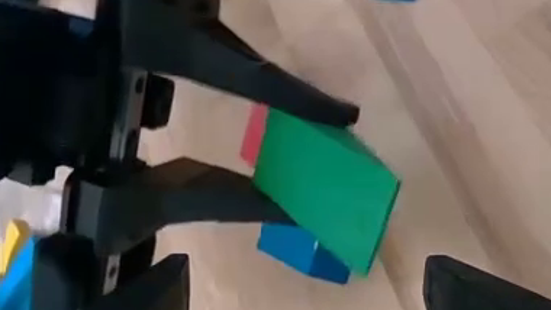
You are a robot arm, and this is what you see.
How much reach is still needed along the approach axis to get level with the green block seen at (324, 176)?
35 mm

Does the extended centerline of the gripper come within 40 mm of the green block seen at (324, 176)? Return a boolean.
True

